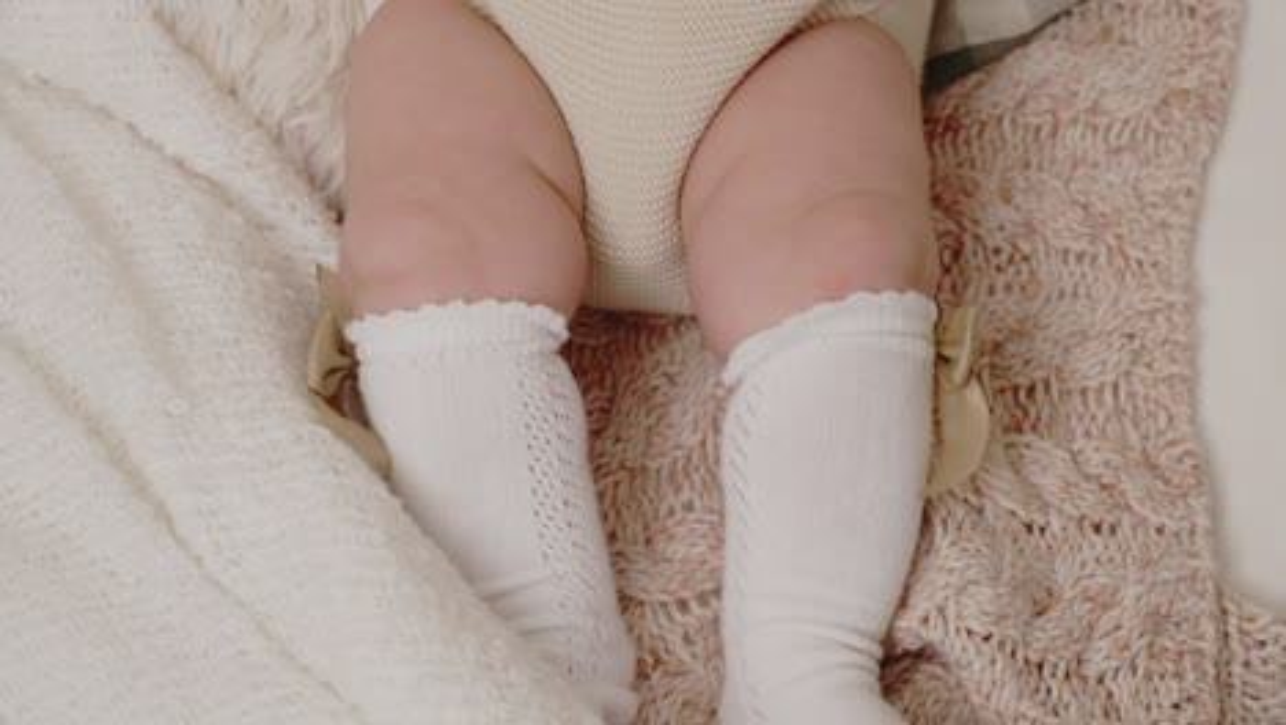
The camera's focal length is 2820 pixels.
The range from the camera to point (430, 223) is 91.3 centimetres.
Measured point to point, point (105, 193) and the sock cuff seen at (457, 330) are 16.8 centimetres apart.
The estimated depth of the sock cuff seen at (457, 330) from the camera is 89.4 centimetres.
Seen from the camera, point (685, 127) lies at a depth of 96.3 centimetres.
Measured in 3D, the distance from point (685, 127) to point (1193, 152) is 18.8 centimetres.
Point (105, 193) appears at a camera distance of 98.9 centimetres.
